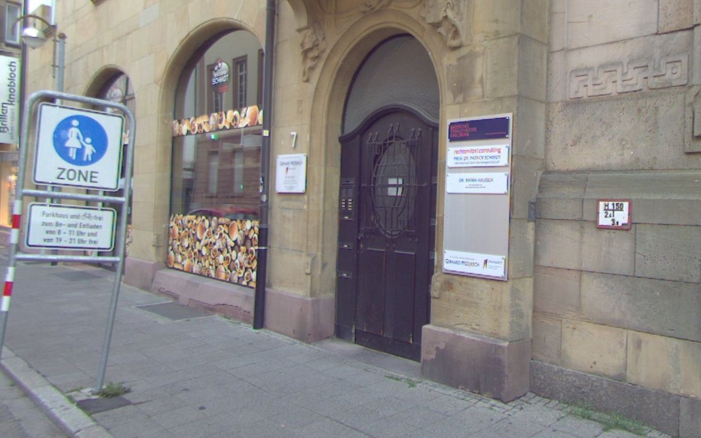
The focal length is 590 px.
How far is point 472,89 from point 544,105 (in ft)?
1.89

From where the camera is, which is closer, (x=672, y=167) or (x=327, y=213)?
(x=672, y=167)

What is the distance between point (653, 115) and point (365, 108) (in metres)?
3.48

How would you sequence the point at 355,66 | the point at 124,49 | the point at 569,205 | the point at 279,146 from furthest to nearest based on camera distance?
the point at 124,49 > the point at 279,146 > the point at 355,66 > the point at 569,205

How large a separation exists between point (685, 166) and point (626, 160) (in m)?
0.40

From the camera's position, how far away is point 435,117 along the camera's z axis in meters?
4.88

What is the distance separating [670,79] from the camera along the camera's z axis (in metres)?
3.71

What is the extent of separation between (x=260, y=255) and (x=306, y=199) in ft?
3.02

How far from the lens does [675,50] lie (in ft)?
12.2

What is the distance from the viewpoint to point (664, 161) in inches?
147

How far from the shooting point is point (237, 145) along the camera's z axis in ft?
27.8

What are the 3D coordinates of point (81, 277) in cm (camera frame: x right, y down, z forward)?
(-453, 95, 1039)

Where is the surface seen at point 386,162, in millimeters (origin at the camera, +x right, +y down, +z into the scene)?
(414, -610, 6611)

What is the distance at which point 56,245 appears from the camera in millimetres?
4644

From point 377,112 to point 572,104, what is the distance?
207cm

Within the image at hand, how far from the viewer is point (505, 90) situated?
14.0 feet

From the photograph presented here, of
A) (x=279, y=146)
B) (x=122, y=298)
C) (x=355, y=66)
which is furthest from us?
(x=122, y=298)

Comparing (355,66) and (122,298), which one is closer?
(355,66)

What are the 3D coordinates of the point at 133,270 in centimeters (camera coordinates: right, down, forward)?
(-345, 79, 973)

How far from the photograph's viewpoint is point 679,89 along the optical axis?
12.0ft

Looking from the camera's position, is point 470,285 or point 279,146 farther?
point 279,146

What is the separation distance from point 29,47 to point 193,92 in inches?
317

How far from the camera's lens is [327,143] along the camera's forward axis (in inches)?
246
